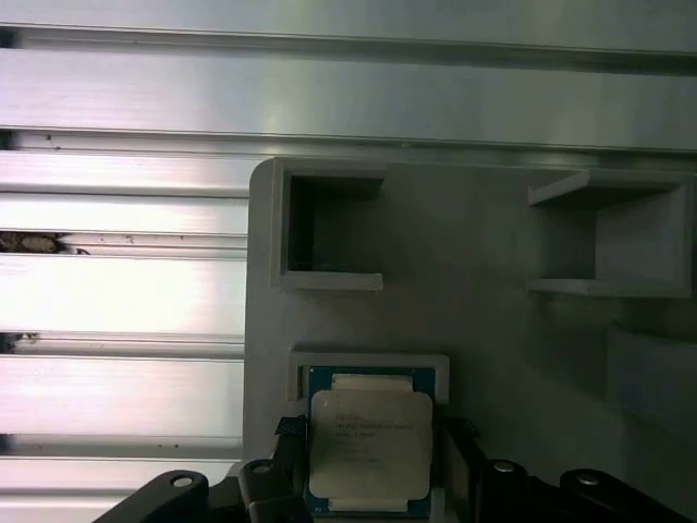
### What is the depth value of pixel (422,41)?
Somewhere near 172 mm.

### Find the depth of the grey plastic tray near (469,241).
Roughly 165 mm.

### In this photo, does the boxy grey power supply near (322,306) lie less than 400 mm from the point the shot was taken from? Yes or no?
I don't see a boxy grey power supply.

